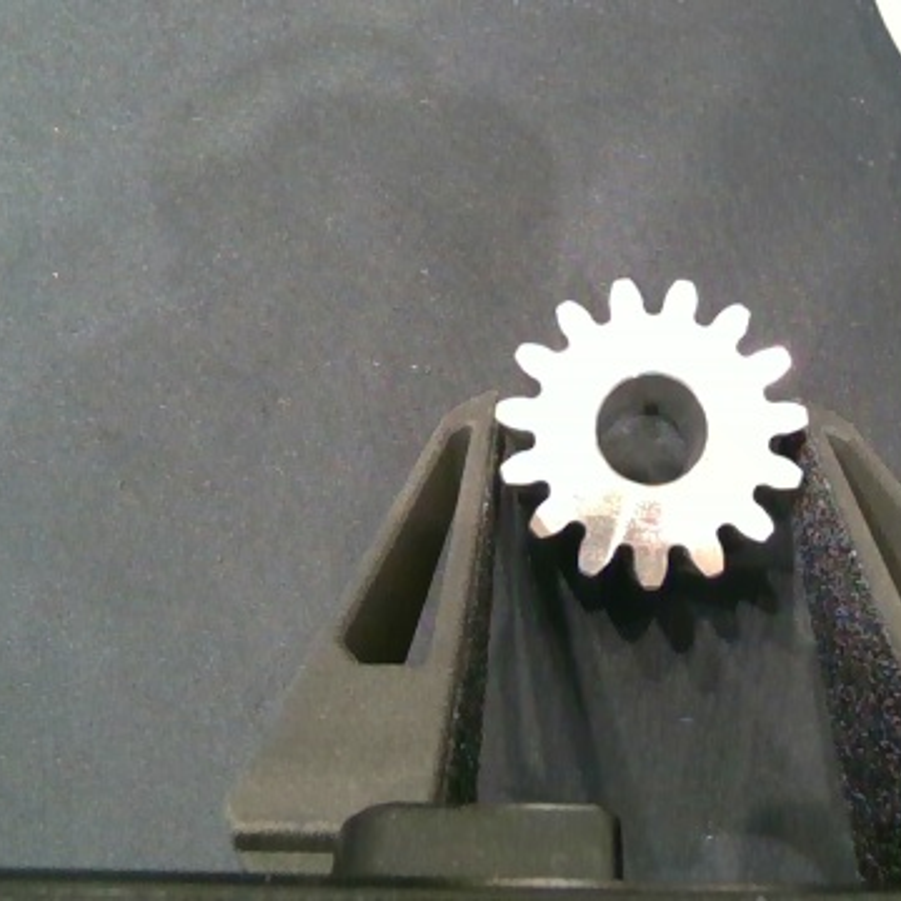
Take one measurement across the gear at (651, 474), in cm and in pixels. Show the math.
Actual size ≈ 3.7 cm
Edges: (651, 316), (651, 586)
Size in the image = 586 - 316 = 270 px
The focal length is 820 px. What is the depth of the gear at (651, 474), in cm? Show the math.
Distance = focal length · actual size / size in the image = 820 · 3.7 / 270 = 11.2 cm
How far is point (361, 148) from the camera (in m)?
0.140
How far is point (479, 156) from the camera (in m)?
0.140
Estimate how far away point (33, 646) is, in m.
0.129
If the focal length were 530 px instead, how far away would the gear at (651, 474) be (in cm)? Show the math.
Distance = focal length · actual size / size in the image = 530 · 3.7 / 270 = 7.3 cm
